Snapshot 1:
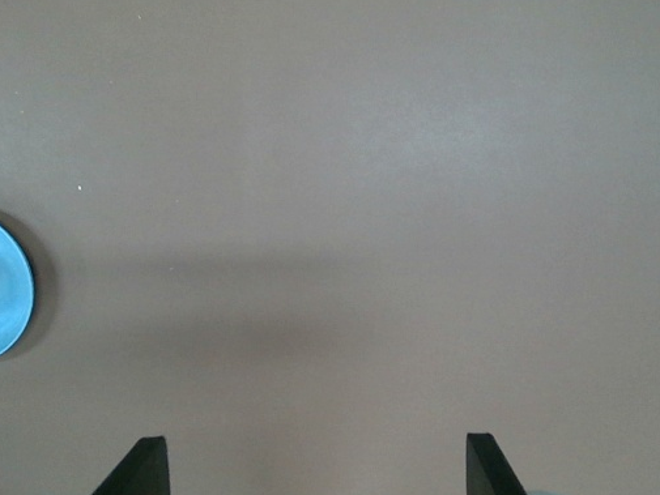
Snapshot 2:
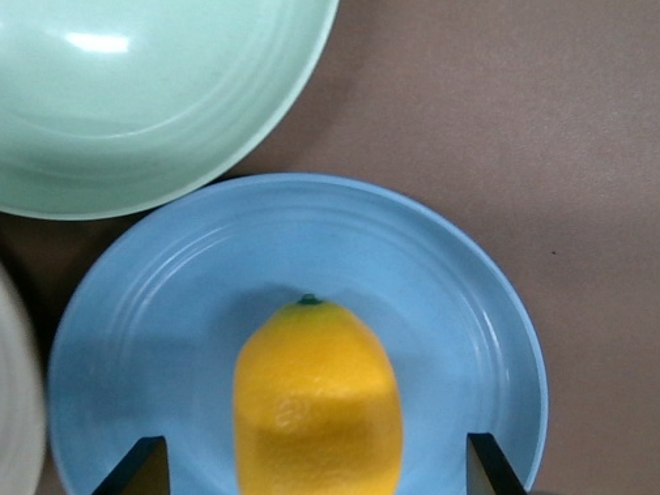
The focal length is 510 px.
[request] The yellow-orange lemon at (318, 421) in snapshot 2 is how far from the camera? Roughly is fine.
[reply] 16 cm
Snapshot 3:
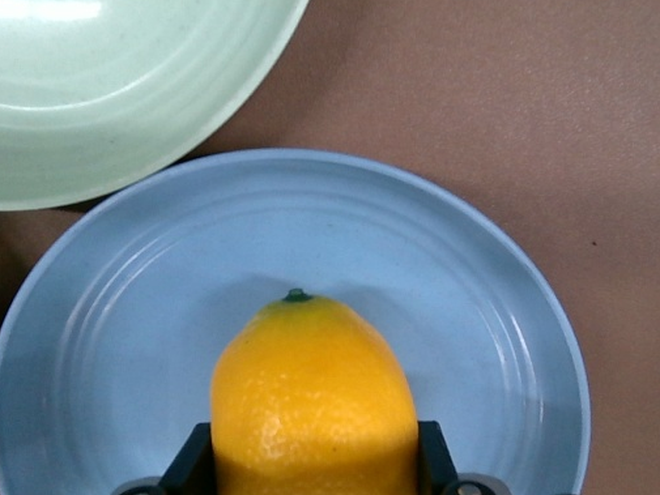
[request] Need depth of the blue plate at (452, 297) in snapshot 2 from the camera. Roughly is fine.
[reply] 20 cm
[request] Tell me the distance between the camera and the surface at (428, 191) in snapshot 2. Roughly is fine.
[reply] 21 cm
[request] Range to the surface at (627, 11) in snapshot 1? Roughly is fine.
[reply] 56 cm
